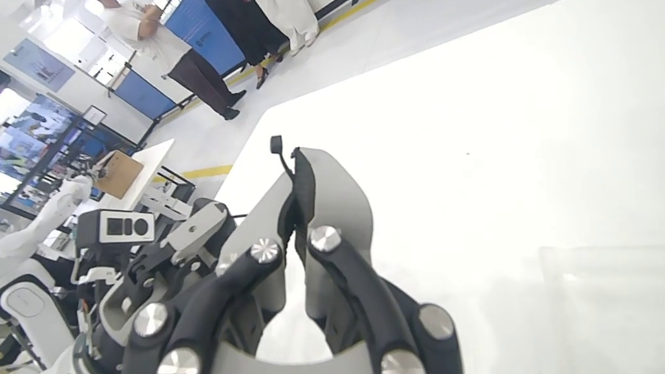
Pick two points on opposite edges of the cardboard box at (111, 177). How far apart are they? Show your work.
Real size ≈ 22.0 cm
Edge pixels: (102, 191), (126, 156)
Size in the image = sqrt((126 - 102)^2 + (191 - 156)^2) = 42 px
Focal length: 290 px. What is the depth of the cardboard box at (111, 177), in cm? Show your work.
Depth = focal length * real size / size in the image = 290 * 22.0 / 42 = 151.9 cm
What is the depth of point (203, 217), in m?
0.240
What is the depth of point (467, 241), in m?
0.282
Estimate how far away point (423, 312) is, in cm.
7.1
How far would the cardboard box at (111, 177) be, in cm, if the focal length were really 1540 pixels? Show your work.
Depth = focal length * real size / size in the image = 1540 * 22.0 / 42 = 806.7 cm
